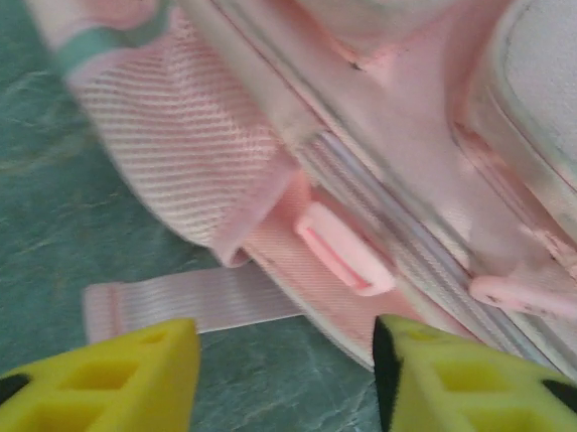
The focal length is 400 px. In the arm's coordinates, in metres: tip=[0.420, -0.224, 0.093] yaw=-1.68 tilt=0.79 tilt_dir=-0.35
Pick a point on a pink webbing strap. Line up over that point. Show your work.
Pink webbing strap: at (192, 301)
Going straight down, the gripper lands at: (243, 329)
Error right in the image ≈ -0.020 m
Error up in the image ≈ 0.012 m
Image right, in the arm's axes = (cos(yaw), sin(yaw)) = (cos(-1.68), sin(-1.68)) = (-0.109, -0.994)
Image up, in the arm's axes = (-sin(yaw), cos(yaw)) = (0.994, -0.109)
Move = error right × image right + error up × image up = -0.020 × (-0.109, -0.994) + 0.012 × (0.994, -0.109) = (0.014, 0.019) m
Target = tip + move = (0.420, -0.224) + (0.014, 0.019) = (0.434, -0.205) m
Length of the move = √(0.014² + 0.019²) = 0.024 m
Lined up before the move (within 0.02 m)? 0.024 ≥ 0.02, so no
